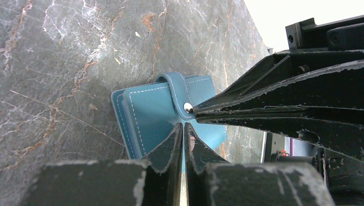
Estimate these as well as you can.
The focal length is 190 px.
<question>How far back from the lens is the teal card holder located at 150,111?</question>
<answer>13.0 centimetres</answer>
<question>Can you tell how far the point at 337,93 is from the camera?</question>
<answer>8.2 centimetres</answer>
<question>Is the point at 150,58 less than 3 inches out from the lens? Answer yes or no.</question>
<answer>No</answer>
